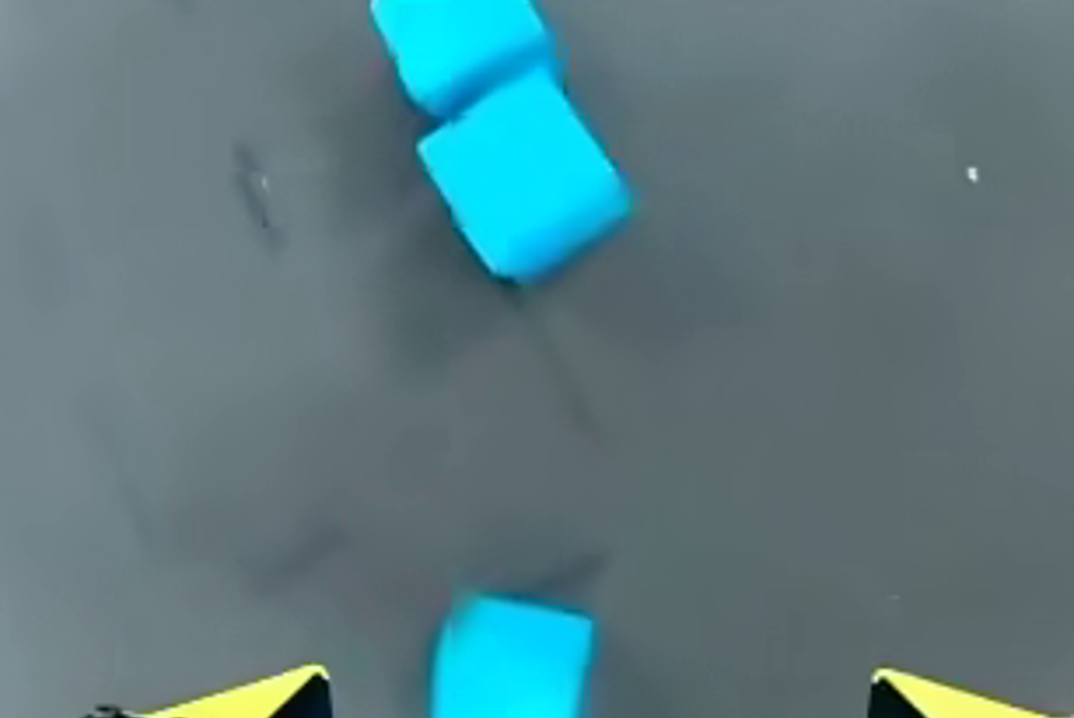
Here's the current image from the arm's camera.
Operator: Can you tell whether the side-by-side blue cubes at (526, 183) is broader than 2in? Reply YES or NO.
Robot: NO
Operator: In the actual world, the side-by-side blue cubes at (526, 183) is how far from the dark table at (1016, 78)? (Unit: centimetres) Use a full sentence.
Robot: Taking depth into account, the side-by-side blue cubes at (526, 183) and the dark table at (1016, 78) are 12.5cm apart.
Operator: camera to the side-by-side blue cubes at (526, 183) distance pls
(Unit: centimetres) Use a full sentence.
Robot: Looking through the camera, the side-by-side blue cubes at (526, 183) is about 13.8cm away.
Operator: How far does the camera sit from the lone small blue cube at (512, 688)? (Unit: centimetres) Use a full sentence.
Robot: From where the picture was taken, the lone small blue cube at (512, 688) is about 14.9cm away.
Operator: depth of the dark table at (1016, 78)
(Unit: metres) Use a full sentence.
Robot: From the viewpoint of this photo, the dark table at (1016, 78) is 0.148m away.
